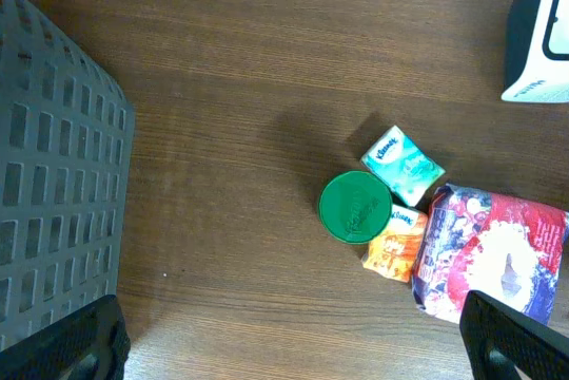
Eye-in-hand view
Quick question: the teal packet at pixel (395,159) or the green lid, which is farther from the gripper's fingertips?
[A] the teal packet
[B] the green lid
[A]
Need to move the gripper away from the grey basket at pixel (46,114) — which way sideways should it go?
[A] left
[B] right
[B]
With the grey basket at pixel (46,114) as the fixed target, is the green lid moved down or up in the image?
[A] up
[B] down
[A]
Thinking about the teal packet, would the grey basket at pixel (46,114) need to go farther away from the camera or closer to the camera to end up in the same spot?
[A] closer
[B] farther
[B]
